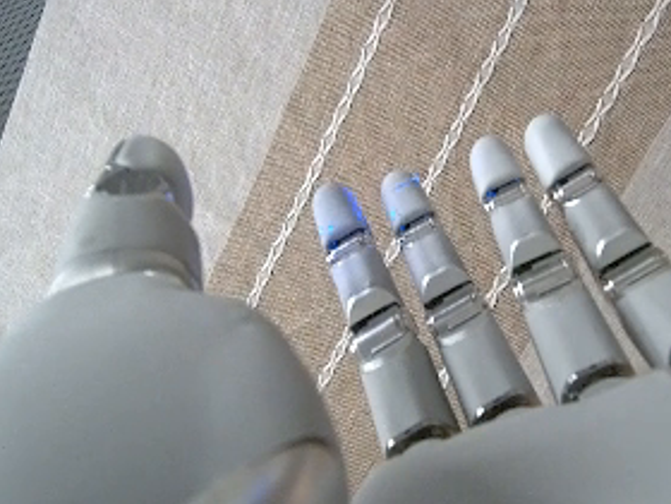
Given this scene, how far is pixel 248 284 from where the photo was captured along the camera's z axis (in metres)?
0.603

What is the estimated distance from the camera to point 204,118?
0.595 m

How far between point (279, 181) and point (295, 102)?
7.5 cm

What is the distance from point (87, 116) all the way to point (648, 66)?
574 millimetres

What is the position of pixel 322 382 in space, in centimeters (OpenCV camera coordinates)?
(-1.0, 13.0, 58.6)

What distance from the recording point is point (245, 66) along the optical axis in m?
0.569

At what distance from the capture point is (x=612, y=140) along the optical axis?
44.3 centimetres

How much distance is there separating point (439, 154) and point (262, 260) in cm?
21.6

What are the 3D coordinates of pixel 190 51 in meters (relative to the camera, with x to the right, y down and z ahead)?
(-0.140, -0.186, 0.590)

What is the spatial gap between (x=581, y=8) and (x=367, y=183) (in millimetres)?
243

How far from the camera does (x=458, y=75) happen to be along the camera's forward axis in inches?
19.22

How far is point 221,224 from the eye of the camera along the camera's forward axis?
23.79 inches

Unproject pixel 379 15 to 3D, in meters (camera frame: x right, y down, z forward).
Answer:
(0.045, -0.203, 0.509)

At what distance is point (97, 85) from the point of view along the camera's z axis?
0.637m

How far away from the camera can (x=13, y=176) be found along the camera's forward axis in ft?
2.287

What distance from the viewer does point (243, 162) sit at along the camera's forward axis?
23.04 inches

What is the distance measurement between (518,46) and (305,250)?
27.9cm

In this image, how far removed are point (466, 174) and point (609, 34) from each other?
0.548ft
